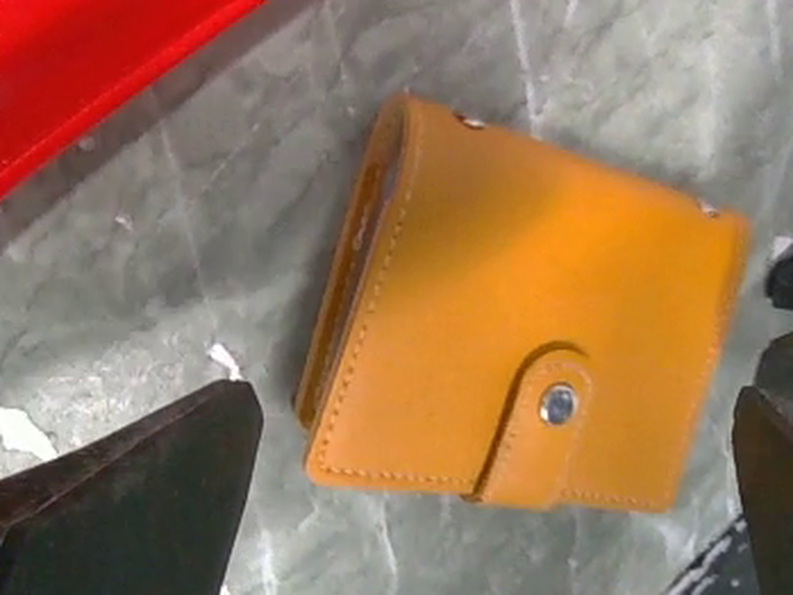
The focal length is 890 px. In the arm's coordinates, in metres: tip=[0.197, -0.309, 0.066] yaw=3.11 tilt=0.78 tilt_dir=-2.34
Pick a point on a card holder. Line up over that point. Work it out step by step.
Card holder: pixel (519, 341)
Spot straight below the gripper: (429, 344)
Gap right in the image ≈ 0.021 m
Gap up in the image ≈ -0.004 m
Image right, in the arm's axes = (cos(yaw), sin(yaw)) = (cos(3.11), sin(3.11)) = (-1.000, 0.032)
Image up, in the arm's axes = (-sin(yaw), cos(yaw)) = (-0.032, -1.000)
Move = gap right * image right + gap up * image up = 0.021 * (-1.000, 0.032) + (-0.004) * (-0.032, -1.000) = (-0.021, 0.005) m
Goal = tip + move = (0.197, -0.309) + (-0.021, 0.005) = (0.176, -0.304) m
Distance to move = sqrt((-0.021)^2 + 0.005^2) = 0.022 m
Lined up before the move (within 0.02 m)? 0.022 >= 0.02, so no
